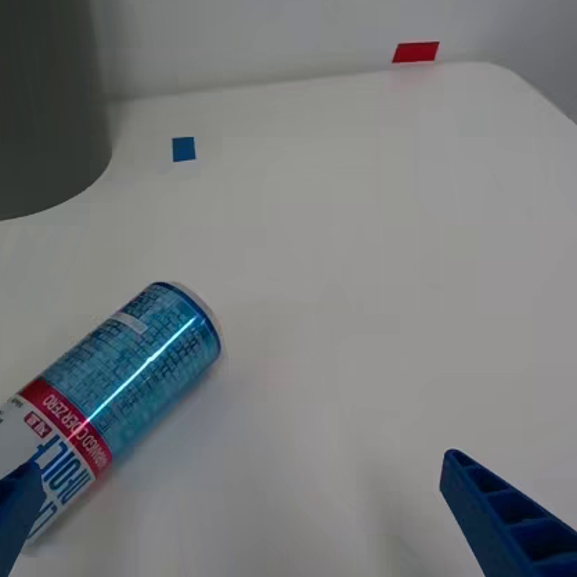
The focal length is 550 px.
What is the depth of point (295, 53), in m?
0.525
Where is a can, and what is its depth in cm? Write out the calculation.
Position in the image: (107, 392)
Edges: (49, 368), (121, 453)
Size in the image = √((121 - 49)² + (453 - 368)²) = 111 px
Real size ≈ 5.0 cm
Depth = focal length × real size / size in the image = 550 × 5.0 / 111 = 24.8 cm
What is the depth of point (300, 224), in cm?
38.4
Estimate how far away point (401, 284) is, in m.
0.341
